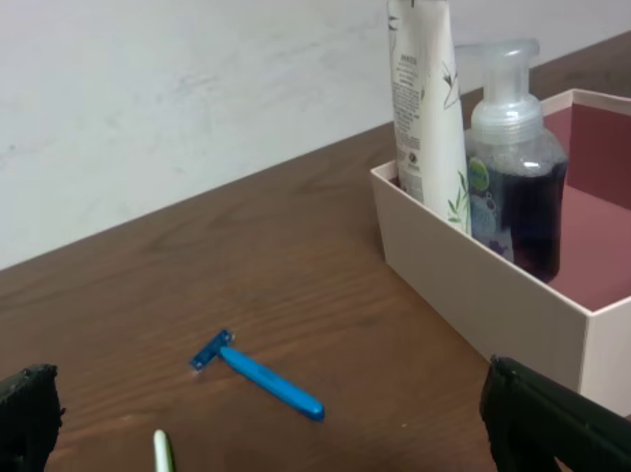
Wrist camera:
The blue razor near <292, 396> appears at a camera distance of two hundred eighty-five millimetres.
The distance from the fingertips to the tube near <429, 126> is two hundred forty-seven millimetres.
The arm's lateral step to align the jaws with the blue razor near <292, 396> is twenty-one millimetres to the right.
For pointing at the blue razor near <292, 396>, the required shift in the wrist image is down.
